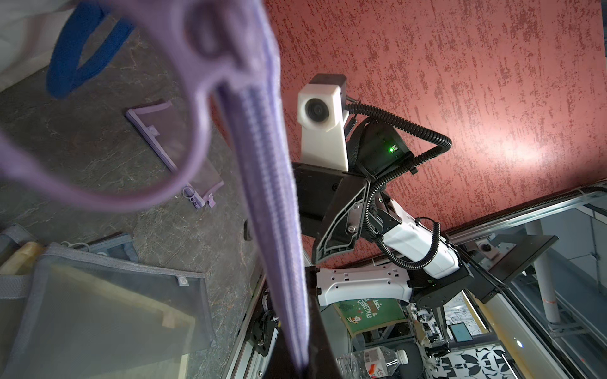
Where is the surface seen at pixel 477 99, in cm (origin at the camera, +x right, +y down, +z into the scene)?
(47.4, -22.3, 57.3)

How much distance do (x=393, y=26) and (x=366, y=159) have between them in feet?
1.570

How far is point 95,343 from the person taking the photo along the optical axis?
0.247m

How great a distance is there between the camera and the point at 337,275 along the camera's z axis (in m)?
0.475

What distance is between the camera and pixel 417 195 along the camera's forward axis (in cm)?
70.0

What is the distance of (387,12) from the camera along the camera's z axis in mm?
529

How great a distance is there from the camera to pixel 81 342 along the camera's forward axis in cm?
23.7

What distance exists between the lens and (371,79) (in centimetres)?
59.1

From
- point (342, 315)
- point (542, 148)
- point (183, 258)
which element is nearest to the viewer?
point (183, 258)

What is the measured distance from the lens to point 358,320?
0.900m

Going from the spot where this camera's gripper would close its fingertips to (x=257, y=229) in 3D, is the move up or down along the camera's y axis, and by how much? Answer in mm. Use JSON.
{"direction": "up", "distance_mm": 40}

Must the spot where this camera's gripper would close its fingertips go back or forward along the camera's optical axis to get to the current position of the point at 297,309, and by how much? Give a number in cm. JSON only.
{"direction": "back", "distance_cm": 3.3}

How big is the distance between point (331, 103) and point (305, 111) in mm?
25

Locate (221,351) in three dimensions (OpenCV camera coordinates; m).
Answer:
(-0.144, 0.274, 0.382)

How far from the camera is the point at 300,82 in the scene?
0.621 metres

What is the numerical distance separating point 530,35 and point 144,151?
89.0 cm

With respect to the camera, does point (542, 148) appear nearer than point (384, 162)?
No

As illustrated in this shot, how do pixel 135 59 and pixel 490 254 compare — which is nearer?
pixel 135 59

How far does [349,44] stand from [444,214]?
58.4cm

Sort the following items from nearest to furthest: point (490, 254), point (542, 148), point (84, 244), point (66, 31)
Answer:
point (66, 31) < point (84, 244) < point (542, 148) < point (490, 254)

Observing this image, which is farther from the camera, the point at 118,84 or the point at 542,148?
the point at 542,148

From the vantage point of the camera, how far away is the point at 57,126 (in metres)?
0.295

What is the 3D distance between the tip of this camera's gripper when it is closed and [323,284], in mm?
396

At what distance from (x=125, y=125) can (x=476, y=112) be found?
0.829 meters

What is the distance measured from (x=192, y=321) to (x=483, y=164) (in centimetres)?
82.4

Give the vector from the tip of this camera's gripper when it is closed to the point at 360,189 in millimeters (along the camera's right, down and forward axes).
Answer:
(52, -49, 92)

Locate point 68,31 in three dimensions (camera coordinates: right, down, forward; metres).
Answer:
(-0.185, -0.117, 0.168)
